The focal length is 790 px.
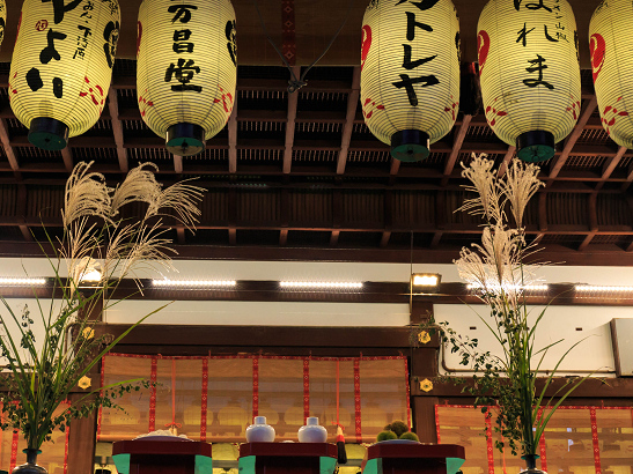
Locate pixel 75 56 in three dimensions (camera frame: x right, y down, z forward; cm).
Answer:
(-96, -72, 314)

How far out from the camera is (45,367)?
11.5ft

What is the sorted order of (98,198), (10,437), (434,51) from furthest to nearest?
1. (10,437)
2. (98,198)
3. (434,51)

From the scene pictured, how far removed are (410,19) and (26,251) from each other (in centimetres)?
598

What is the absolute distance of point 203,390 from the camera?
298 inches

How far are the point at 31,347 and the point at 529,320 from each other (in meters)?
5.63

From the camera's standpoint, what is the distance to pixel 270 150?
7.62 m

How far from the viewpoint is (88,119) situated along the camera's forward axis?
318cm

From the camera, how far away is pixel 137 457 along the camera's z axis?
11.4 ft

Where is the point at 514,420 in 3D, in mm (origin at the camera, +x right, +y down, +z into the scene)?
(937, 870, 3798)

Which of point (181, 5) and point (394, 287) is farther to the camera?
point (394, 287)

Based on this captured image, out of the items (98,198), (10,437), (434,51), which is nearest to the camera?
(434,51)

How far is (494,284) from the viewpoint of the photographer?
404cm

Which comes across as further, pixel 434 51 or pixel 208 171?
pixel 208 171

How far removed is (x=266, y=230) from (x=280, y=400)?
1788 millimetres

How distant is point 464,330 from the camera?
8.08 m

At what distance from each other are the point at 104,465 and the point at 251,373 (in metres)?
1.60

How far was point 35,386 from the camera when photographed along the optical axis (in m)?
3.50

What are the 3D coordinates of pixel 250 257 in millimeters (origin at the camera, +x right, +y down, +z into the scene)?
(-693, 213, 8291)

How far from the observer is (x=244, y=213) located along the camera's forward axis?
26.6ft

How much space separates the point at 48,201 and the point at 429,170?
3854 millimetres

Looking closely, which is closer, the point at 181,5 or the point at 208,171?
the point at 181,5

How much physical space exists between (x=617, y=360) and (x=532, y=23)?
5.64 m
